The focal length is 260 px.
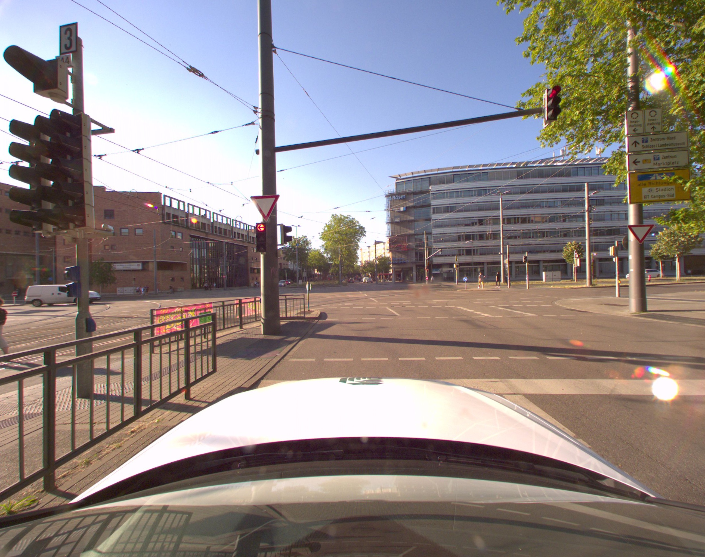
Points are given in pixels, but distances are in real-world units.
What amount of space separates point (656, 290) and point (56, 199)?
99.6 ft

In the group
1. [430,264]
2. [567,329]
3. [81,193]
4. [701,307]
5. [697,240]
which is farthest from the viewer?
[430,264]

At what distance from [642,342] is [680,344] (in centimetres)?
59

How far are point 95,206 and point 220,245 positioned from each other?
72.4 m

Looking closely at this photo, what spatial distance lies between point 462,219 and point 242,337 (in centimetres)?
5988

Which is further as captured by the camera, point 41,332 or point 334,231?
point 334,231

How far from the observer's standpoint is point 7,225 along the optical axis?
4952 centimetres

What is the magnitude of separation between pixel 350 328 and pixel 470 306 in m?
8.04

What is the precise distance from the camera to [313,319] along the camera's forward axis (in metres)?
10.0

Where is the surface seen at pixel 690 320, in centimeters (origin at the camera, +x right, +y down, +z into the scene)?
(1049, 135, 831)

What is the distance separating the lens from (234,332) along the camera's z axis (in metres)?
7.81

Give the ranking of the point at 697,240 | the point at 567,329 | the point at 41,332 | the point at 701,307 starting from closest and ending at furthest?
the point at 567,329, the point at 41,332, the point at 701,307, the point at 697,240

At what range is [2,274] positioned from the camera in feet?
168

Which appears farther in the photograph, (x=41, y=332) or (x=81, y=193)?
(x=41, y=332)

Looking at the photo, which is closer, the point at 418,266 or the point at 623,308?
the point at 623,308

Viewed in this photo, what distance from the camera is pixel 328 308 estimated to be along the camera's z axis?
45.2 ft

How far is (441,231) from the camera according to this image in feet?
196

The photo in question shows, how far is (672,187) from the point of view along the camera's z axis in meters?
9.90

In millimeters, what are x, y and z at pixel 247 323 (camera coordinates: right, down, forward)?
(-3755, 1575, 9023)

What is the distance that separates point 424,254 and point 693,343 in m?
66.5

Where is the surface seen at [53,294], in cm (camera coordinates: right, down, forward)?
(-2690, 157, 2338)

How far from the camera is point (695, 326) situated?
7515 millimetres

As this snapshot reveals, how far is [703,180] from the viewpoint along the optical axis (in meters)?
8.97
